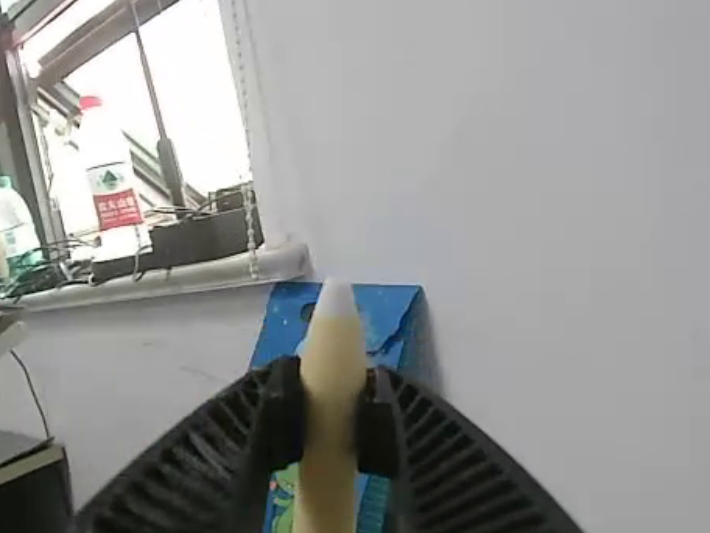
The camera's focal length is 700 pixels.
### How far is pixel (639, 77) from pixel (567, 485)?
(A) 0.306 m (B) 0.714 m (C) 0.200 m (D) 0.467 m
(A) 0.306 m

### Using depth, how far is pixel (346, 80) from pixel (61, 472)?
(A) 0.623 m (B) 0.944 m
(B) 0.944 m

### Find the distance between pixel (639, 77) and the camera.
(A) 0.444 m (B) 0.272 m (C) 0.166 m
(A) 0.444 m

